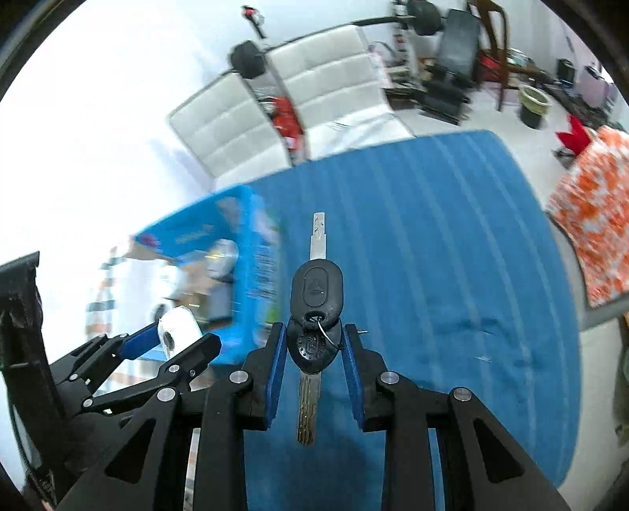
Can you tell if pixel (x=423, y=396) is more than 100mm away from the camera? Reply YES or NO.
NO.
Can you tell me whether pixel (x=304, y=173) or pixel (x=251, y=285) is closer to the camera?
Pixel (x=251, y=285), by the look of it.
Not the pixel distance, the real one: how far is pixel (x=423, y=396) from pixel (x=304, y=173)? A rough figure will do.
Around 438mm, point to point.
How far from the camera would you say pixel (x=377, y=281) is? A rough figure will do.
Estimated at 321mm.
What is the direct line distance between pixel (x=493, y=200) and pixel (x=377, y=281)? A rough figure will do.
approx 235mm
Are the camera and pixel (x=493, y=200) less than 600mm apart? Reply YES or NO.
YES.
